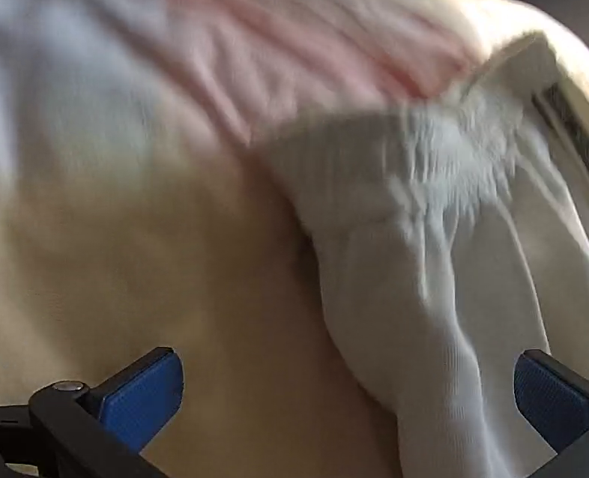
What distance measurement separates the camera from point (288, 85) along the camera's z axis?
28.9 centimetres

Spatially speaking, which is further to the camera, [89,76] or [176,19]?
[176,19]

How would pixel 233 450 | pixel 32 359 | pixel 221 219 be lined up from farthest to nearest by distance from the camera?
pixel 221 219
pixel 233 450
pixel 32 359

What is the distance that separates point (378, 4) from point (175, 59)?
0.666 ft

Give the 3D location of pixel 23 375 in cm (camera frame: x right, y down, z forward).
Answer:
(-8.6, 4.3, 16.0)

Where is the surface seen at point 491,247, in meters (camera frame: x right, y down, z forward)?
(0.101, 0.005, 0.275)

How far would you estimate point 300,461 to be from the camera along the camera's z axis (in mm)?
216

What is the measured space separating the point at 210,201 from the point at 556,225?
222 millimetres

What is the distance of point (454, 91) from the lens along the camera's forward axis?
1.236 feet

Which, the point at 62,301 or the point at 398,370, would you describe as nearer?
the point at 62,301

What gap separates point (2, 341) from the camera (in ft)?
0.520

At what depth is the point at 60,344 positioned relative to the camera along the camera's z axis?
17.2cm

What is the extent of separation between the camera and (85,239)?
7.50 inches

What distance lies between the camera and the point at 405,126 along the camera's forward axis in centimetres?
22.9

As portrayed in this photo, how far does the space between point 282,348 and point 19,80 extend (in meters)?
0.150

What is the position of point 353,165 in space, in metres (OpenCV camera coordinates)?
(0.024, -0.030, 0.230)

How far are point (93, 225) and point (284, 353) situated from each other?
3.64 inches

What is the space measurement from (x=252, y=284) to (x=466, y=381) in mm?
97

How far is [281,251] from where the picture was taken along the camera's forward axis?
0.802 ft

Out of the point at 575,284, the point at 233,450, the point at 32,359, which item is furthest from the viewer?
the point at 575,284

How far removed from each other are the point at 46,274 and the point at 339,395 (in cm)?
13.2

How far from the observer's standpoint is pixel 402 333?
8.62 inches
